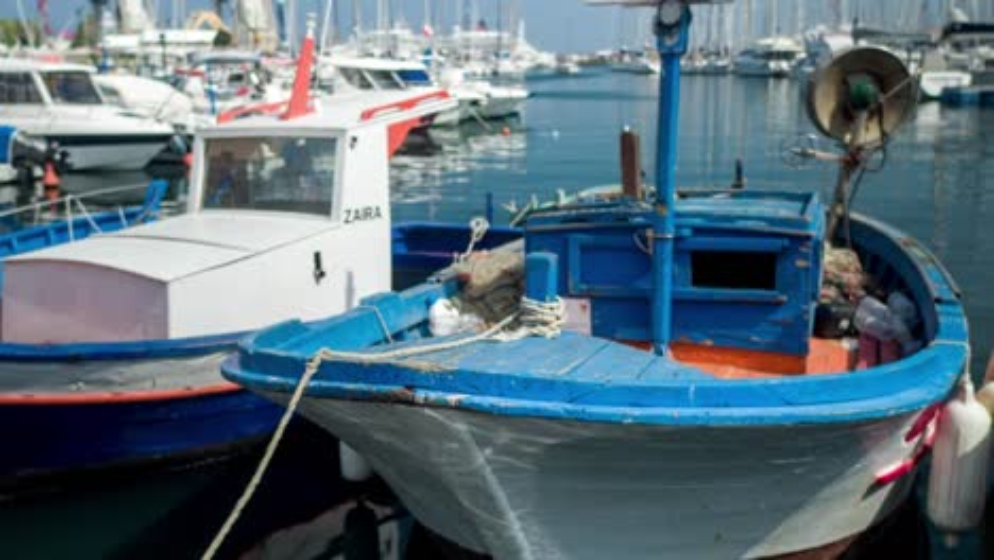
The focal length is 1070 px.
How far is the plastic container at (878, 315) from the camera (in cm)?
719.5
